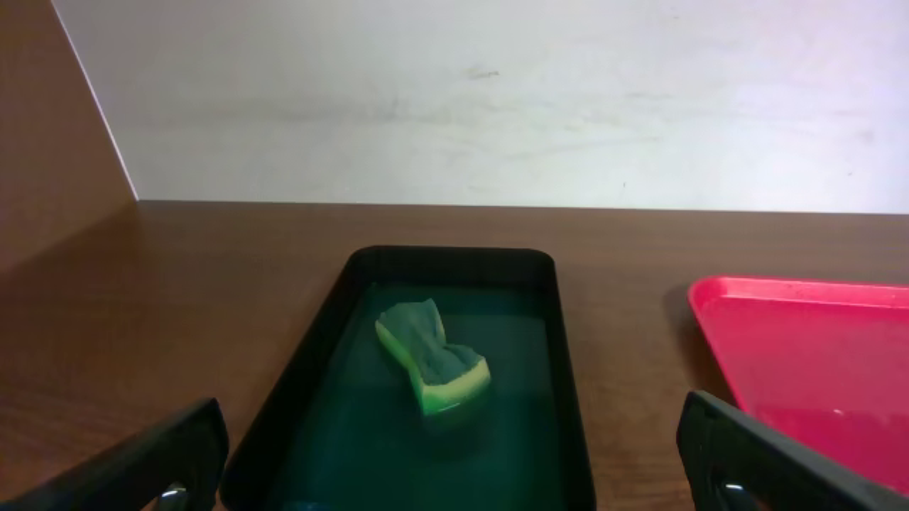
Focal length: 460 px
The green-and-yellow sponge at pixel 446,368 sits twenty-three centimetres from the gripper's fingertips.
